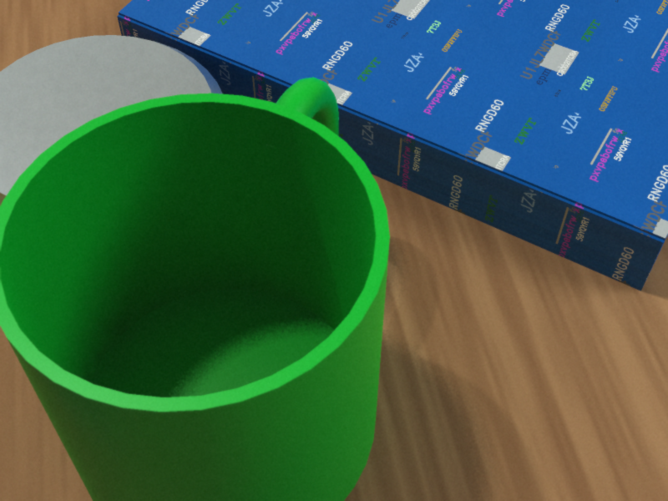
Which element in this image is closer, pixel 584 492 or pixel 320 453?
pixel 320 453

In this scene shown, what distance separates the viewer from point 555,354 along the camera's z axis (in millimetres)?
280

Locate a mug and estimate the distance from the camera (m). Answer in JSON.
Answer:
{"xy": [202, 297], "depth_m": 0.287}

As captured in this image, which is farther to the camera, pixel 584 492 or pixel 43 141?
pixel 43 141

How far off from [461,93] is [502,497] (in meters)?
0.133

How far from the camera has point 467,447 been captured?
0.261 metres

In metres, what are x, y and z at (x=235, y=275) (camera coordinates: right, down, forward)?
(-0.030, 0.008, 0.283)

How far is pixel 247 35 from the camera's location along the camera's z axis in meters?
0.329

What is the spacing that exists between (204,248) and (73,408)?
0.093m

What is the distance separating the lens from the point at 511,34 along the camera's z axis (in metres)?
0.329

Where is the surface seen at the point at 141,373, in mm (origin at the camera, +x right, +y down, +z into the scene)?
(-56, 36, 271)

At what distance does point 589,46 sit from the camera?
32.5cm

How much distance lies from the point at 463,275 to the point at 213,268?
8.0 centimetres

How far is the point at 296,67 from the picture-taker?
1.045ft

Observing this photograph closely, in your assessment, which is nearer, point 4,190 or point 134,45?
point 4,190

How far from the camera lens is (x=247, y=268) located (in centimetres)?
28.0

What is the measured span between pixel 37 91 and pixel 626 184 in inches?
7.41

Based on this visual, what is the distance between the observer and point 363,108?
30.6cm
